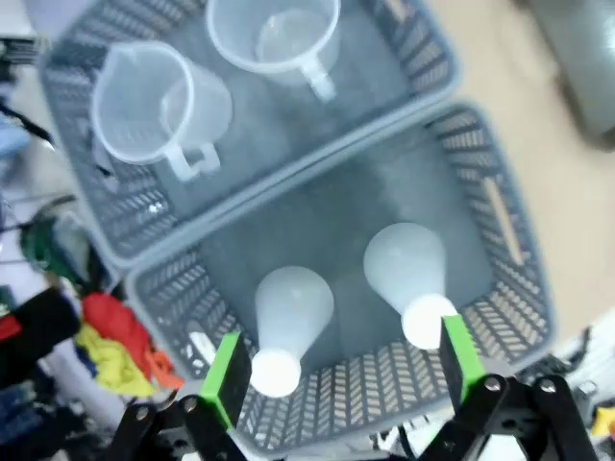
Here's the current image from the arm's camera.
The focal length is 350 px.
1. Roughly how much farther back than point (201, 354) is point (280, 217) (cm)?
6
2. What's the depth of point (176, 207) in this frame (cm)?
36
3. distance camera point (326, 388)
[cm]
36
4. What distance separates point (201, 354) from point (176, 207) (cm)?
16
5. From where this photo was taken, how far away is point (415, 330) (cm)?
23
